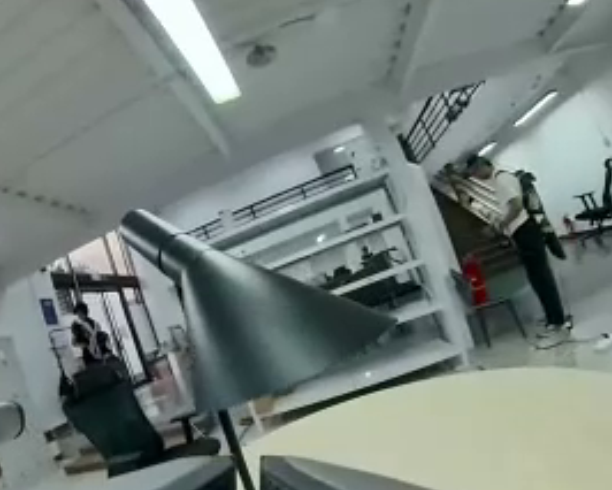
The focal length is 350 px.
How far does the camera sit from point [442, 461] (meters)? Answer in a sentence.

It's roughly 0.56 m from the lens.

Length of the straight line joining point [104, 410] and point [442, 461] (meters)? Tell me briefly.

About 1.97 m.

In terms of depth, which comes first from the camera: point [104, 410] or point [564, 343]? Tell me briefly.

Point [104, 410].

